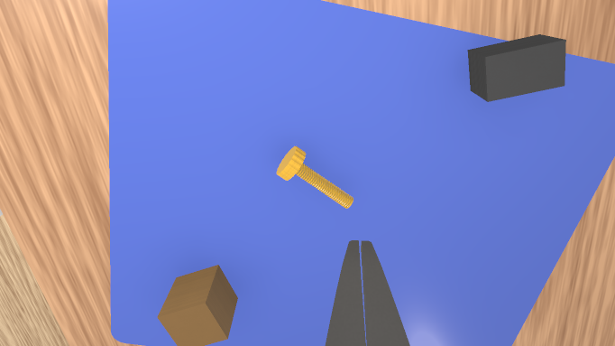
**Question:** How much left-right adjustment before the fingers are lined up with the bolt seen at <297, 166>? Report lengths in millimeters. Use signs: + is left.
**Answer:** 29

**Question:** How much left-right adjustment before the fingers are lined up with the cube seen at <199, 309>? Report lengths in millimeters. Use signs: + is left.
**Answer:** 87

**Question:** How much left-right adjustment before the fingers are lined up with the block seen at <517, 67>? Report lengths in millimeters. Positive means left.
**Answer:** -79

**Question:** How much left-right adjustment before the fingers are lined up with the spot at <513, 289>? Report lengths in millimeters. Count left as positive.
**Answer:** -119

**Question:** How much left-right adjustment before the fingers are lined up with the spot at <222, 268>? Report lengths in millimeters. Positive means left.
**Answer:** 83

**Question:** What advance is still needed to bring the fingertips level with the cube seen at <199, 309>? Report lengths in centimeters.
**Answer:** 2.9

